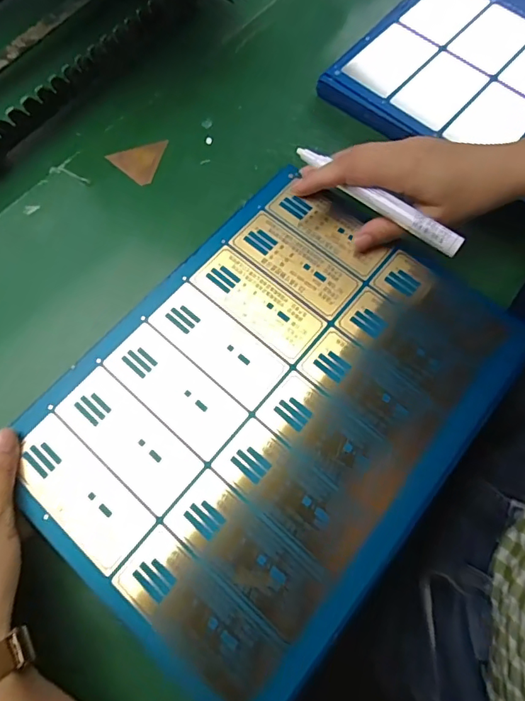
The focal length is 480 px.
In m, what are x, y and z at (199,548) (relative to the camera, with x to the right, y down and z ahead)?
(-0.037, 0.116, 0.301)

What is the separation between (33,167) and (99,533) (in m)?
0.310

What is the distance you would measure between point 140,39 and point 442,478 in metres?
0.439

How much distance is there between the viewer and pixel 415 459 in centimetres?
31.1

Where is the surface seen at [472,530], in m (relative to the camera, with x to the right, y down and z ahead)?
(0.169, 0.142, 0.395)

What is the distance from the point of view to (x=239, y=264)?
1.163ft

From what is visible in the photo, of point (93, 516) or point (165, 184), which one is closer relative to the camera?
point (93, 516)

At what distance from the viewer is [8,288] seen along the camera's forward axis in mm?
401

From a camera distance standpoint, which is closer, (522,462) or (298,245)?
(298,245)

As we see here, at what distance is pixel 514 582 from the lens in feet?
0.997

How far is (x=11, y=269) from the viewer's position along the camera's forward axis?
1.319 ft

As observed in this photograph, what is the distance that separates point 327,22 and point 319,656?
555mm

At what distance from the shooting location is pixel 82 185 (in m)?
0.411

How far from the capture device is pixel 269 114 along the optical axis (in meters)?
0.431

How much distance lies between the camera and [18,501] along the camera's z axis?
0.313m

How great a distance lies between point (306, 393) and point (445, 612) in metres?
0.223

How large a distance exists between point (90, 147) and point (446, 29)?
15.17 inches

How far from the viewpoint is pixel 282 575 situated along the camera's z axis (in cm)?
29.5

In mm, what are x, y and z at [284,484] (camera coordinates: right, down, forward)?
(14, 82, 307)

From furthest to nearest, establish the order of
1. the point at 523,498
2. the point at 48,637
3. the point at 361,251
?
1. the point at 523,498
2. the point at 361,251
3. the point at 48,637

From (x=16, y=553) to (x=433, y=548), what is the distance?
30.3cm

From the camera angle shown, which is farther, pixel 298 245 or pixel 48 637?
pixel 298 245

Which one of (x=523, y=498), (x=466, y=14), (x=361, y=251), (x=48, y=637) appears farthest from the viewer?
(x=466, y=14)
